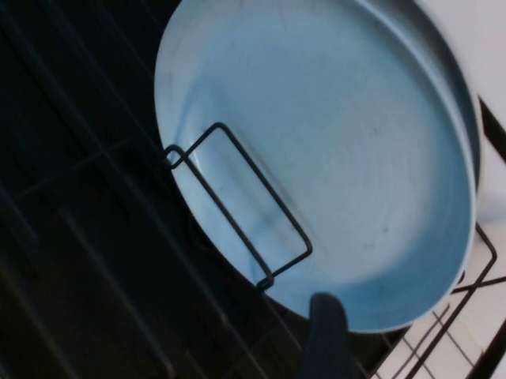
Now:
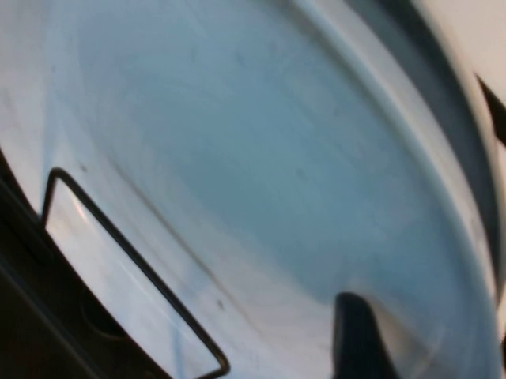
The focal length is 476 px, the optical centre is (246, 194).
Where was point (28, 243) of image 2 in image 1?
[142, 184]
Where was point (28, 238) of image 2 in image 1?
[142, 180]
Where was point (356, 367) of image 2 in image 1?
on the gripper
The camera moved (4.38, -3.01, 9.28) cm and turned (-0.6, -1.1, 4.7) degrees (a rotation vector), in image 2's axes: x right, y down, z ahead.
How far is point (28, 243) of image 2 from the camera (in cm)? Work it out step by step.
Match in image 1: (142, 184)
Lens distortion: small
With the camera's turn undone = (142, 184) rotated by (0.6, 1.1, -4.7) degrees = (151, 187)
Disparity in x = 151 - 28 = 123 px
Pixels from centre = 151 - 246 = -95 px
Depth = (focal length * move right - pixels from centre * move ahead) / disparity = (476 * 4.38 - (-95) * 9.28) / 123 = (2084.88 - (-881.6)) / 123 = 2966.48 / 123 = 24.1 cm
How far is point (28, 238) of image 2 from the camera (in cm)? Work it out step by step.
Match in image 1: (142, 180)
Lens distortion: small
With the camera's turn undone = (142, 180) rotated by (0.6, 1.1, -4.7) degrees = (151, 183)
Disparity in x = 151 - 28 = 123 px
Pixels from centre = 151 - 246 = -95 px
Depth = (focal length * move right - pixels from centre * move ahead) / disparity = (476 * 4.38 - (-95) * 9.28) / 123 = (2084.88 - (-881.6)) / 123 = 2966.48 / 123 = 24.1 cm
